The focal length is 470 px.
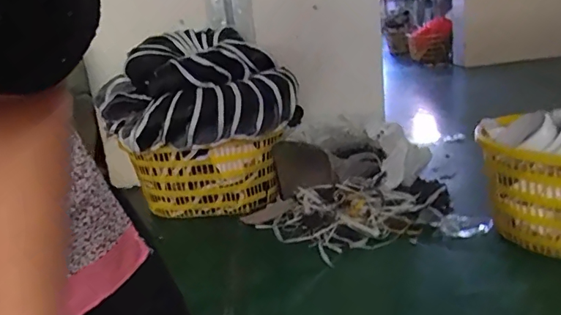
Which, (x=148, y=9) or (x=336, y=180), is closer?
(x=336, y=180)

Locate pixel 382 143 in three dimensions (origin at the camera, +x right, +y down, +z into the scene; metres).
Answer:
(0.374, -0.050, 1.720)

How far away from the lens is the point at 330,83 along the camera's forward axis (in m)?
1.811

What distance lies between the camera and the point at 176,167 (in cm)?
157.1

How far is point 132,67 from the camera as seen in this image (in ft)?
5.156

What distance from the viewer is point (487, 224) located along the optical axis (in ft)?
4.364

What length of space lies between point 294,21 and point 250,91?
1.594 feet

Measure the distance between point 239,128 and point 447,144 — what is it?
1142 millimetres

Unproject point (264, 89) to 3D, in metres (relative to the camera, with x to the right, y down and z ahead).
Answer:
(-0.050, -0.217, 1.504)

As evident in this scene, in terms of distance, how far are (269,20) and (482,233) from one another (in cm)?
110.1

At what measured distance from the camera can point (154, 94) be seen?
1.512 m

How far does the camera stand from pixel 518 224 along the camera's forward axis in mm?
1213

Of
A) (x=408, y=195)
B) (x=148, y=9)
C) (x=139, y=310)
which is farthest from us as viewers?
(x=148, y=9)

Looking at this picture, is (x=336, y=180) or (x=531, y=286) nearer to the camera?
(x=531, y=286)

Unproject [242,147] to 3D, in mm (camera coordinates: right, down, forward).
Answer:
(-123, -32, 1534)

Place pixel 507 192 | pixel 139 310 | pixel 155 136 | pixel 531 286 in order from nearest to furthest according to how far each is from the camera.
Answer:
1. pixel 139 310
2. pixel 531 286
3. pixel 507 192
4. pixel 155 136

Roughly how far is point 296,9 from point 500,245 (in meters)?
1.088

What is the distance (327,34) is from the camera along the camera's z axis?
1.762 metres

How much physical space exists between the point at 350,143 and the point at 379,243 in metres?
0.625

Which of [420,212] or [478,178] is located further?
[478,178]

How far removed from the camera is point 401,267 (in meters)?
1.224

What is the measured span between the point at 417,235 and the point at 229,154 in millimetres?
641

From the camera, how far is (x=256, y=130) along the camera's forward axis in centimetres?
151.6
